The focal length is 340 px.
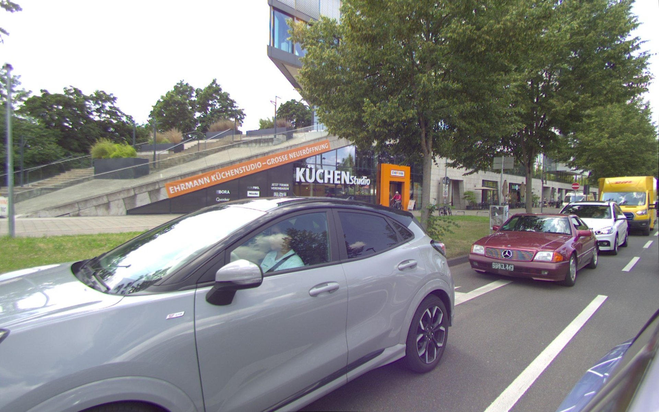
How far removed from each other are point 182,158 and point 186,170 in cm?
315

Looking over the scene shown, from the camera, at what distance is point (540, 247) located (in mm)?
6176

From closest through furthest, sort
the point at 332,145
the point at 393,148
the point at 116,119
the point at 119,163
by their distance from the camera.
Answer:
1. the point at 393,148
2. the point at 119,163
3. the point at 332,145
4. the point at 116,119

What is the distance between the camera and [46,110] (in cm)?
3941

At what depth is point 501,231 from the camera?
25.4 ft

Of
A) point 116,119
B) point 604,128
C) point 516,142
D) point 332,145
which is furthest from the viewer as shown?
point 116,119

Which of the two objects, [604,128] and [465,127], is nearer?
[465,127]

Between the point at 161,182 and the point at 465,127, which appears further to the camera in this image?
the point at 161,182

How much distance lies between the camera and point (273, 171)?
74.1 ft

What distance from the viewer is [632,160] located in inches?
1135

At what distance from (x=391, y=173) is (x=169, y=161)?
58.0 ft

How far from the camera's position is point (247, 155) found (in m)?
21.7

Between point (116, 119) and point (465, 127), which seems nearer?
point (465, 127)

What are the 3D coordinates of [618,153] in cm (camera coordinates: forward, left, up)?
(2828, -2437, 385)

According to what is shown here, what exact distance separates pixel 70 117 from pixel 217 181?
27.2 m

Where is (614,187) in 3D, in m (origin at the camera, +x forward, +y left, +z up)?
(17.44, -14.81, 0.69)

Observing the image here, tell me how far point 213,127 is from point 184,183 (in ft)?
54.8

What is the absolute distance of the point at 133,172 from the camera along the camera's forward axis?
1976 cm

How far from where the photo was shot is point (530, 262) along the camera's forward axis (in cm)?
611

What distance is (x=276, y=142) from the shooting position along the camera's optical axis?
25.2 metres

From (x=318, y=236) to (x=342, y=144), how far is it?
2282cm

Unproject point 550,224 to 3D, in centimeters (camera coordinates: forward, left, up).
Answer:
(867, -573, -53)

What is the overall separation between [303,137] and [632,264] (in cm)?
2147
